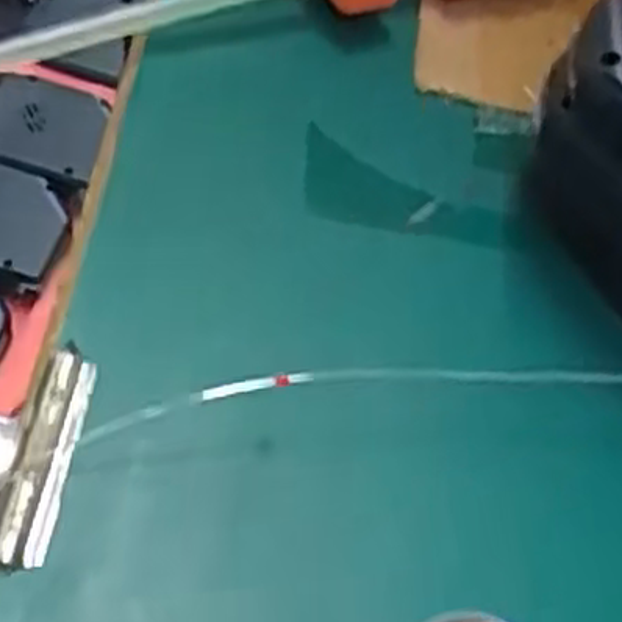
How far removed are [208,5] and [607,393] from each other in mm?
153

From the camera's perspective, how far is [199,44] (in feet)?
1.075

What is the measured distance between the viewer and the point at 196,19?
32.3cm

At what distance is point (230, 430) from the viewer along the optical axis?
0.821 feet

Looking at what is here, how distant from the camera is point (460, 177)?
1.045ft

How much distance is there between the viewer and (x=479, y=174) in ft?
1.062

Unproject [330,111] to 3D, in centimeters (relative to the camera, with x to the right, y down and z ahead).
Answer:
(0.6, -5.7, 32.5)

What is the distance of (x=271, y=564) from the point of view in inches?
10.56

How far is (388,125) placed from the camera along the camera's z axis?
322 millimetres

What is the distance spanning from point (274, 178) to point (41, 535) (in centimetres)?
11.8

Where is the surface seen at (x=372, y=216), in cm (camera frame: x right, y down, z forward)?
(1.6, -2.5, 30.2)

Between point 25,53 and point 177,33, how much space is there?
0.145 feet

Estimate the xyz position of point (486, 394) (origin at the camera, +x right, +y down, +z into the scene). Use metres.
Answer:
(0.040, 0.019, 0.262)

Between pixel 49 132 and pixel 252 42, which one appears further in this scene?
pixel 49 132

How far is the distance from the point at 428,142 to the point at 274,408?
0.108m

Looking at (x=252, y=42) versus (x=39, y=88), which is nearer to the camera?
(x=252, y=42)

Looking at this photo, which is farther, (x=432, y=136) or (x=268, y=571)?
(x=432, y=136)

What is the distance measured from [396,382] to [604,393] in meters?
0.050

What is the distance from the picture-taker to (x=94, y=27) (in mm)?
302

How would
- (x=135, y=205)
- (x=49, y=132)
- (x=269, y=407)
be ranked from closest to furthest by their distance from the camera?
(x=269, y=407), (x=135, y=205), (x=49, y=132)

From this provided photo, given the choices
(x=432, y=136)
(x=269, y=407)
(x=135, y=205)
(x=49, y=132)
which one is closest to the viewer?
(x=269, y=407)

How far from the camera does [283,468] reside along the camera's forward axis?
0.853 ft

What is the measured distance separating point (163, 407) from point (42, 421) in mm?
28
